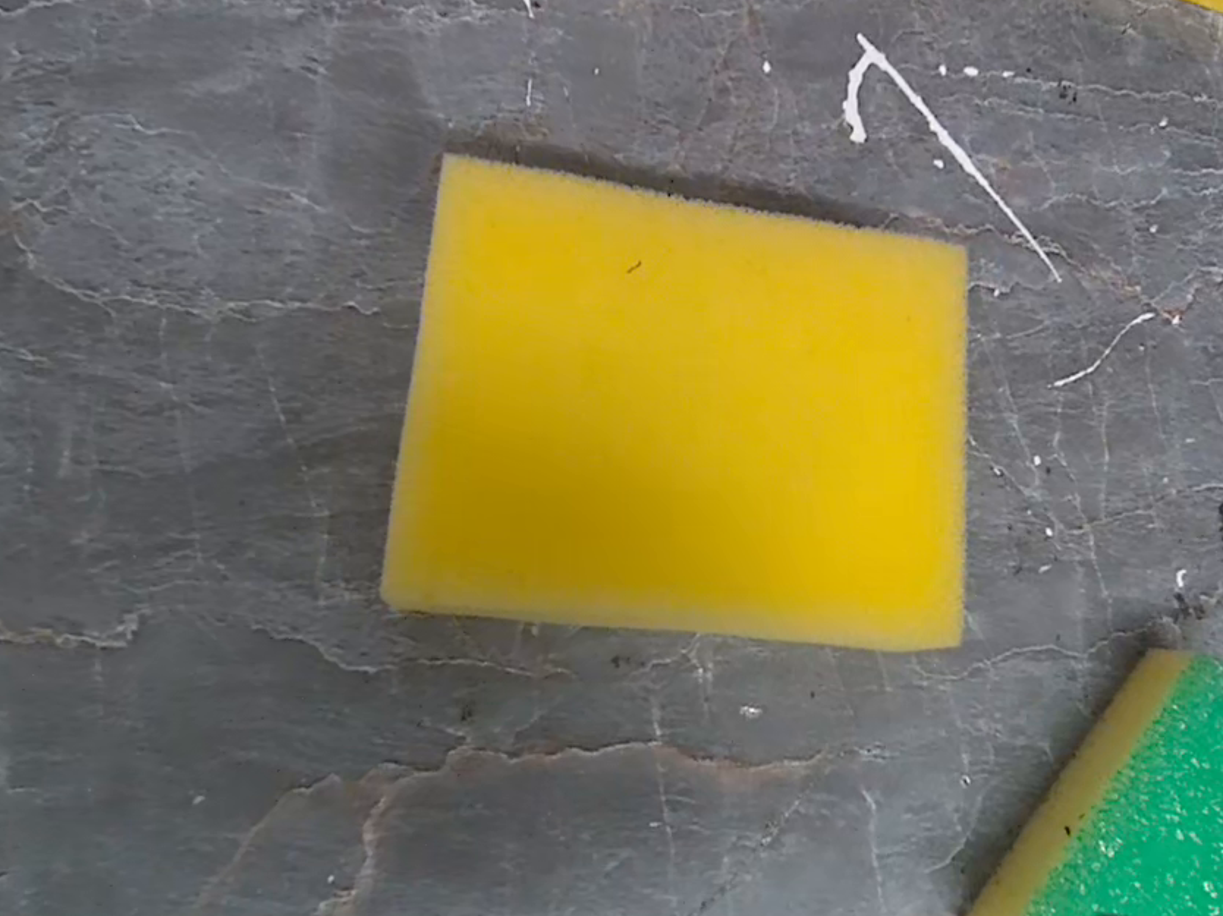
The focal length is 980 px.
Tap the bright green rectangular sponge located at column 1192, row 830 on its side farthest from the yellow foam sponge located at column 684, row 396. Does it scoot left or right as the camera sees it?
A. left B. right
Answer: A
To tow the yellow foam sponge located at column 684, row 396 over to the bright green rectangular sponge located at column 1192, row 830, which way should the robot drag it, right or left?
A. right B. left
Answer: A
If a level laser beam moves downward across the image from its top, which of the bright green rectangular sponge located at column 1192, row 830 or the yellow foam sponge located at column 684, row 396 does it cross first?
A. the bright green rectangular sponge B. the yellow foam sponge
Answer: B
